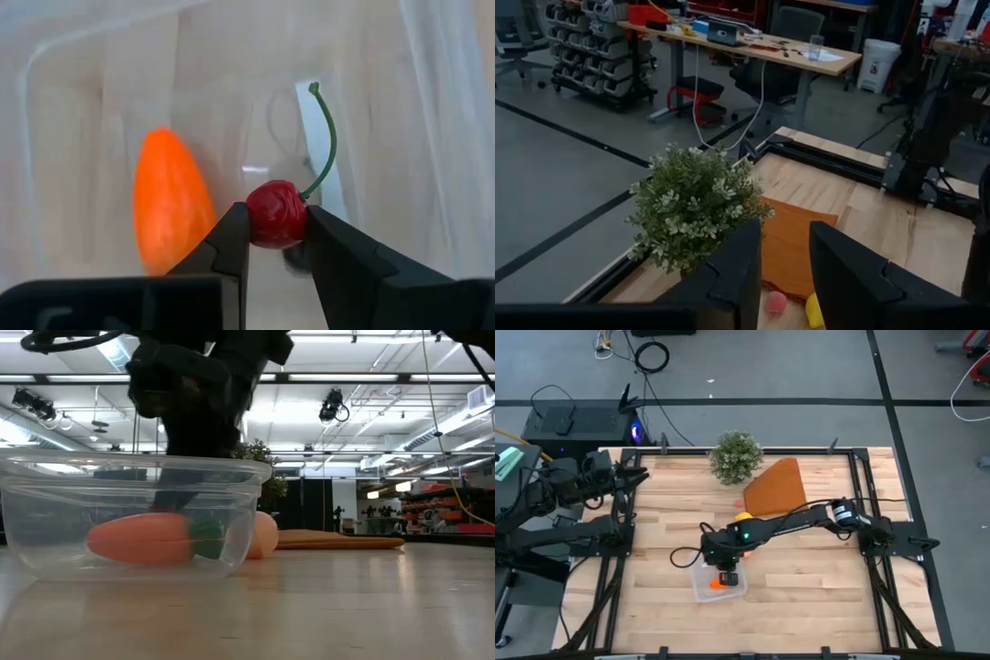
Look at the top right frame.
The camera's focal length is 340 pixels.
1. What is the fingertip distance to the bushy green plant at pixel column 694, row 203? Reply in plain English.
Distance is 306 millimetres.
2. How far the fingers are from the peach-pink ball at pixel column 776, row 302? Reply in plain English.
The gap is 411 millimetres.
